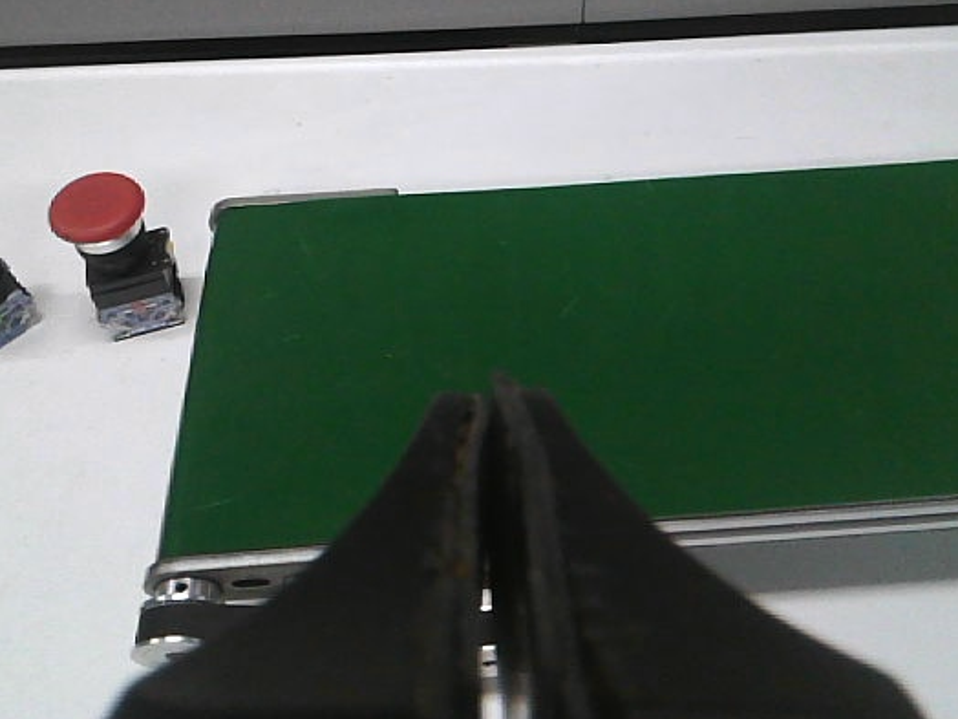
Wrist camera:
5.4 cm of clearance, enough for the red button? Yes or no?
yes
